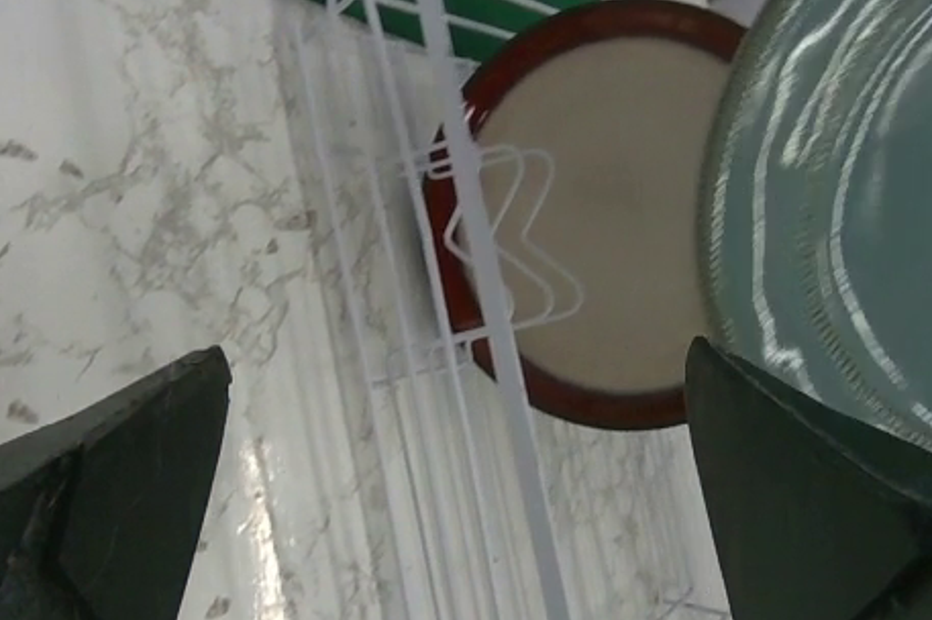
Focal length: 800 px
In a left-to-right scan of the image, is the red-rimmed plate at pixel (608, 86) met after or before the midpoint? after
The red-rimmed plate at pixel (608, 86) gets reached by a sideways scan starting at the image centre if the scan goes which way, right or left? right
